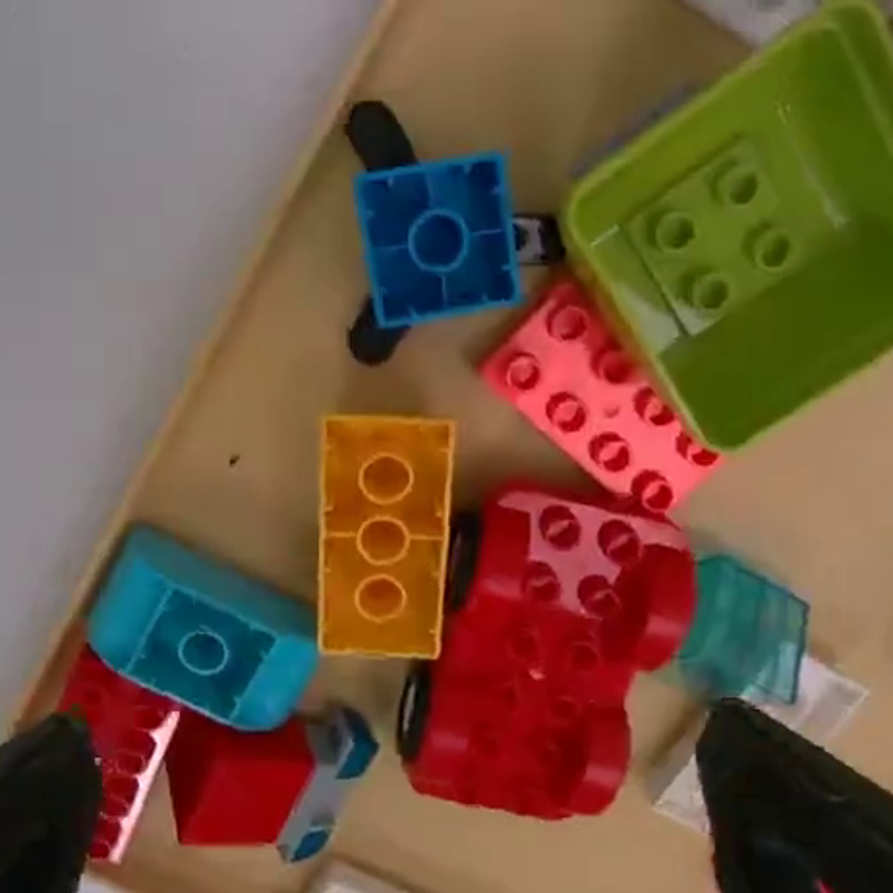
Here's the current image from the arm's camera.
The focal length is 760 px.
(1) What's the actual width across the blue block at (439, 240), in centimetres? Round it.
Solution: 3 centimetres
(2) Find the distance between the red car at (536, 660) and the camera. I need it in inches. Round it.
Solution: 8 inches
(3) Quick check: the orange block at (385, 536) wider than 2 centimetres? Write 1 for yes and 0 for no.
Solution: 1
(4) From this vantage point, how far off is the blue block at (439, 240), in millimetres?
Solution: 169 millimetres
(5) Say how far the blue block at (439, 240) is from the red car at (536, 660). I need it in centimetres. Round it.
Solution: 11 centimetres
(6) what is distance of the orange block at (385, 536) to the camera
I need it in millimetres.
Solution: 195 millimetres
